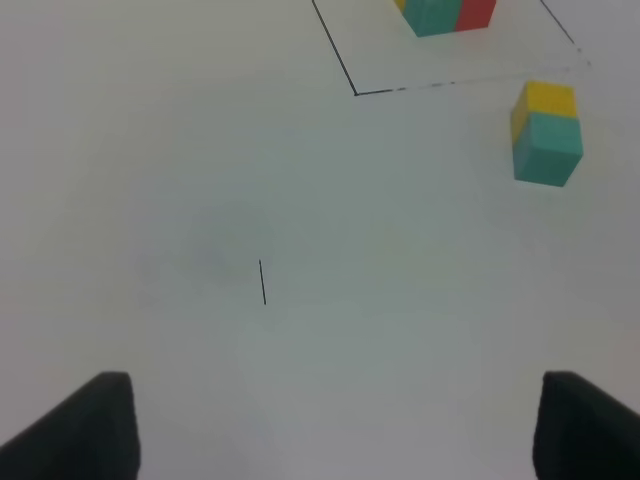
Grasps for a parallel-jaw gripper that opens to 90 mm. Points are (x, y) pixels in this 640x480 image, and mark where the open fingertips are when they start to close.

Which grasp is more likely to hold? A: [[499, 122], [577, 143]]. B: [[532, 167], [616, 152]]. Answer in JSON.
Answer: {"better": "A", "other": "finger_hits_object"}

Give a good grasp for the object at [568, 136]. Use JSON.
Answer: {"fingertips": [[491, 139], [587, 145]]}

